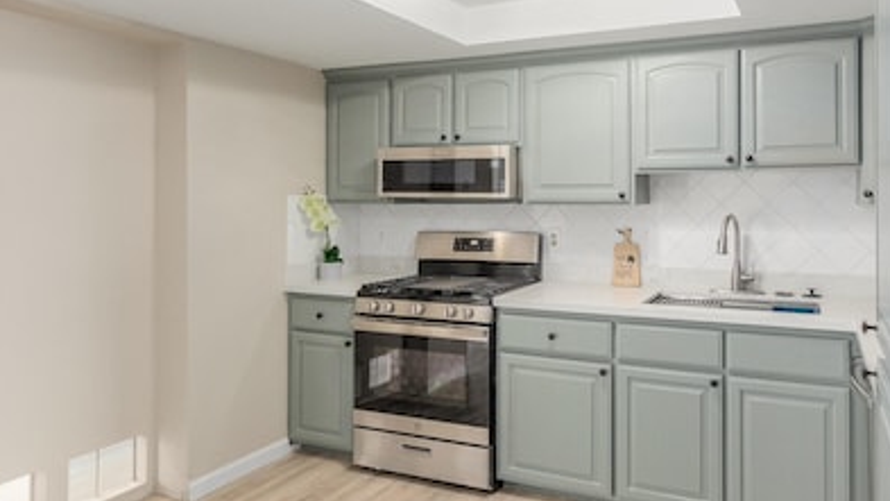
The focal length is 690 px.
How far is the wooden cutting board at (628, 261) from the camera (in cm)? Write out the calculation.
Endpoints: (627, 227), (627, 288)
True size ~ 30.7 cm
Size in the image = 288 - 227 = 61 px
Depth = focal length * true size / size in the image = 690 * 30.7 / 61 = 347.3 cm
